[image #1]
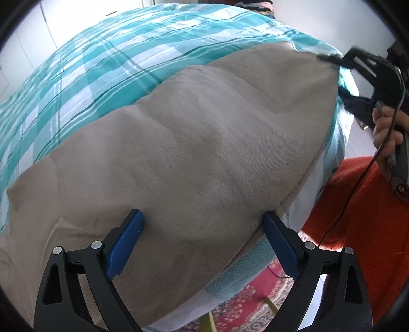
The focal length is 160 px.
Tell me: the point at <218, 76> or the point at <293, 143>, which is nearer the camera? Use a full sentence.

Comparing how far the point at <218, 76> and the point at <293, 143> are from the camera, the nearer is the point at <293, 143>.

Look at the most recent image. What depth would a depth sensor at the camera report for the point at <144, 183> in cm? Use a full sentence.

Along the camera's viewing axis, the point at <144, 183> is 11.3 cm out.

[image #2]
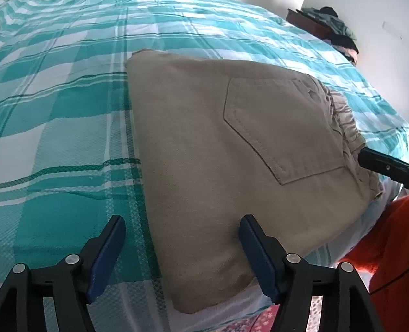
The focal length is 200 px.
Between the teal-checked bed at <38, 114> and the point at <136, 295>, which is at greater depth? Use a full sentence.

Comparing how far the teal-checked bed at <38, 114> and the point at <136, 295> are from the camera, the farther is the teal-checked bed at <38, 114>.

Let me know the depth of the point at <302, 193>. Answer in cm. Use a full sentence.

Measured from the camera, the point at <302, 193> is 13.8 cm away.

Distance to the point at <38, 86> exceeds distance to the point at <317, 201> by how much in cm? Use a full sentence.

The depth gap between the point at <317, 201> and the farther point at <38, 86> is 7.2 cm.

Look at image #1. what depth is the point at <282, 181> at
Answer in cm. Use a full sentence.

From the lens, the point at <282, 181> is about 10.4 cm away.

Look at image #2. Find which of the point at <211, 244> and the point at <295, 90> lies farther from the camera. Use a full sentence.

Of the two, the point at <211, 244> and the point at <295, 90>, the farther is the point at <295, 90>.

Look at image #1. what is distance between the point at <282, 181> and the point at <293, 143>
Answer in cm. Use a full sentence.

distance from the point at <282, 181> to the point at <293, 143> is roughly 3.5 cm

